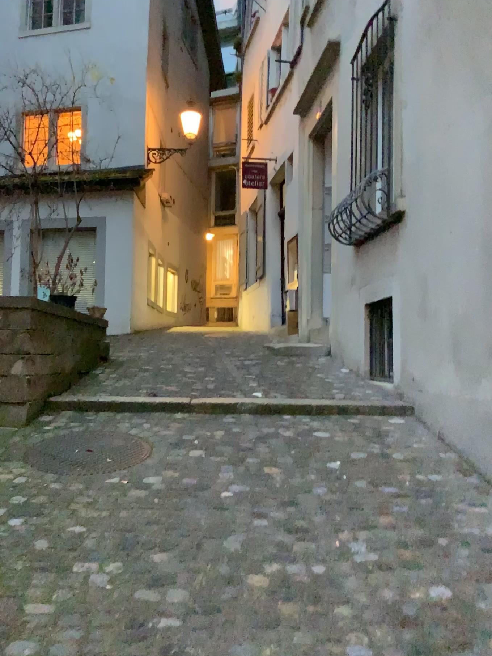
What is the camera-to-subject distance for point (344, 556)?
7.93ft

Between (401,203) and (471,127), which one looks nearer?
(471,127)

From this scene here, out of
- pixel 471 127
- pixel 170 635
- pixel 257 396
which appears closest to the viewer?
pixel 170 635

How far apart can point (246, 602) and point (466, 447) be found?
1.82m

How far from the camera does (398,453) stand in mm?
3629

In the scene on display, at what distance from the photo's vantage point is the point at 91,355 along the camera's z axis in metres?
4.96

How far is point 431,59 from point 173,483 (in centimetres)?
331

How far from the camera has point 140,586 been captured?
2114mm

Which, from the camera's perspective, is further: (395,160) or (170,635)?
(395,160)

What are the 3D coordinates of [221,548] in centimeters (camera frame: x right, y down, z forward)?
(-10, 93, 242)

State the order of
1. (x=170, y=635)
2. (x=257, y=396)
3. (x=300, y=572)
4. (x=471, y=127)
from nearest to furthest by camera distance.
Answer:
(x=170, y=635)
(x=300, y=572)
(x=471, y=127)
(x=257, y=396)

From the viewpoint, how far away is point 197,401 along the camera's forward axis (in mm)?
4486

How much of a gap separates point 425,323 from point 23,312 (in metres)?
2.85

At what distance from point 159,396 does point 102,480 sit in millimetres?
1547

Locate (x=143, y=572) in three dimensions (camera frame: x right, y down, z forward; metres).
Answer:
(-0.39, 0.93, 2.20)

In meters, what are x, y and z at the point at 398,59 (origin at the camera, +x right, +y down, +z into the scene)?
(1.22, -2.15, 4.62)

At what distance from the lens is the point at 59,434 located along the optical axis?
3.67 m

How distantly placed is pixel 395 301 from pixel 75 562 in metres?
3.54

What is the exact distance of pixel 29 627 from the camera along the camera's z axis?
1857 millimetres

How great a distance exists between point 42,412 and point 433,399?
2722 mm

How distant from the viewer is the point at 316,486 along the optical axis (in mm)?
3101

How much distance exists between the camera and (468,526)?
2.69 metres
